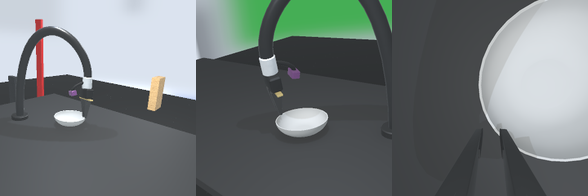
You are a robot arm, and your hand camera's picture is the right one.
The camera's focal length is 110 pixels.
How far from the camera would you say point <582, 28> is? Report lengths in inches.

Somewhere near 5.0 in.

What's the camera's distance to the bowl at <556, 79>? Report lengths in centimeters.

Looks like 15.4 cm.

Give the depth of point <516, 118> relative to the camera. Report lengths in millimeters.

I'd say 162 mm.

